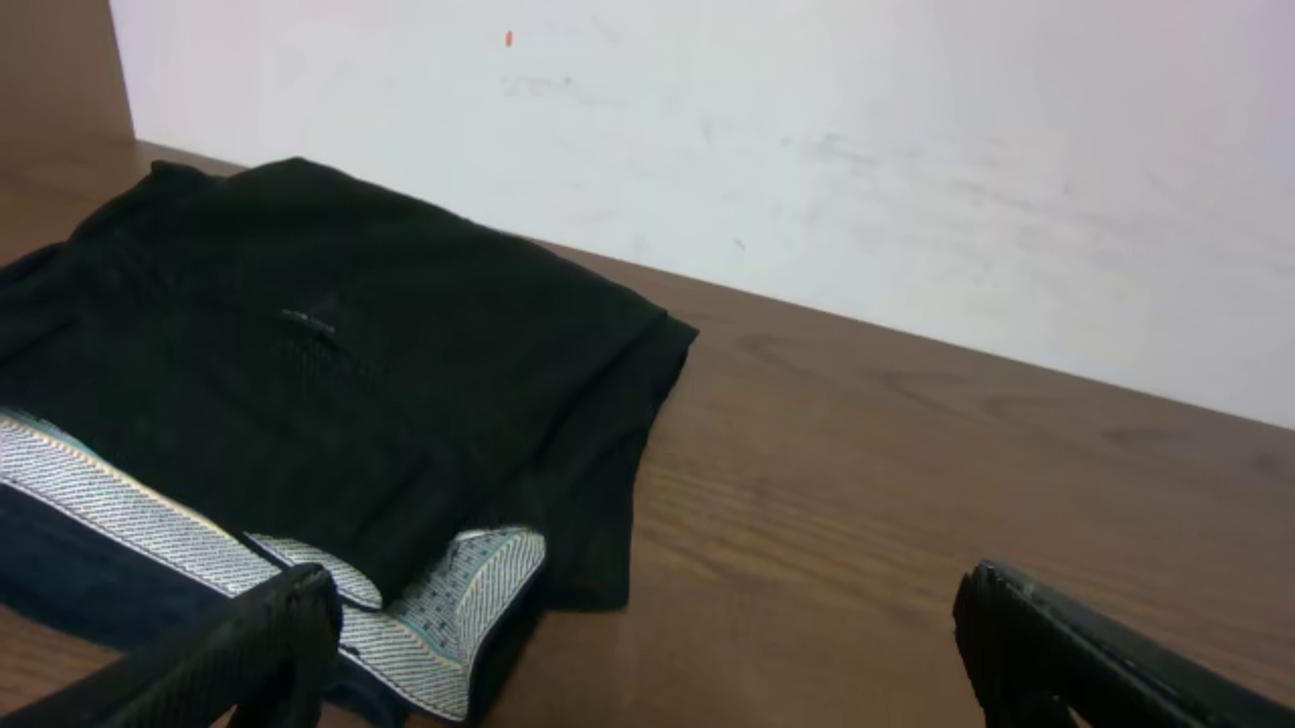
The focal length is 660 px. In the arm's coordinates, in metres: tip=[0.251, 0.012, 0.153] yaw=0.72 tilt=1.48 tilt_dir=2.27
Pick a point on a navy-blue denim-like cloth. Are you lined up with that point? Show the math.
Navy-blue denim-like cloth: pixel (83, 585)
Where the gripper would land if it went straight down: below the picture
Gap right in the picture ≈ -0.172 m
Gap up in the picture ≈ 0.092 m
Picture right, in the arm's axes = (cos(yaw), sin(yaw)) = (cos(0.72), sin(0.72)) = (0.752, 0.659)
Picture up, in the arm's axes = (-sin(yaw), cos(yaw)) = (-0.659, 0.752)
Move = gap right * picture right + gap up * picture up = -0.172 * (0.752, 0.659) + 0.092 * (-0.659, 0.752) = (-0.190, -0.044) m
Goal = tip + move = (0.251, 0.012) + (-0.190, -0.044) = (0.061, -0.032) m
Distance to move = sqrt((-0.190)^2 + (-0.044)^2) = 0.195 m
Lined up (within 0.02 m)? 0.195 >= 0.02, so no
